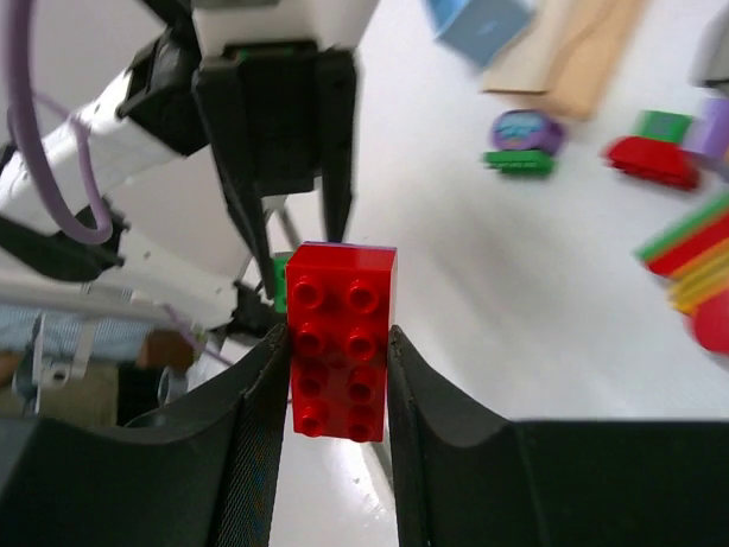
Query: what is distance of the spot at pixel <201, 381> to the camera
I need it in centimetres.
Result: 111cm
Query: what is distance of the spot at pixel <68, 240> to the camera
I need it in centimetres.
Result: 45cm
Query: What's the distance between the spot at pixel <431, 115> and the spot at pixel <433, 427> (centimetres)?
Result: 58cm
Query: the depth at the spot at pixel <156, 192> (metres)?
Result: 0.89m
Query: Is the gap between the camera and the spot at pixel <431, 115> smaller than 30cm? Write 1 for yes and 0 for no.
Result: 0
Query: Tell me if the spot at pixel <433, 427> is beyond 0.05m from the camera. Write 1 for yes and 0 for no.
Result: 1
